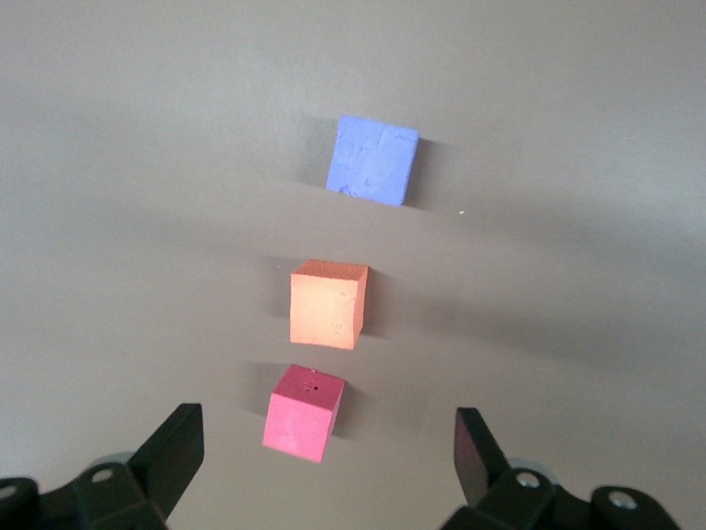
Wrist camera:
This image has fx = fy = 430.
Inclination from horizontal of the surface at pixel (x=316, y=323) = 3°
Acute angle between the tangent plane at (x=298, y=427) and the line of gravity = 89°
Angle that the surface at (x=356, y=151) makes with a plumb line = 89°
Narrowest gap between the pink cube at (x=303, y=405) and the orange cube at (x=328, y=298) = 53 mm
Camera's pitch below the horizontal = 74°
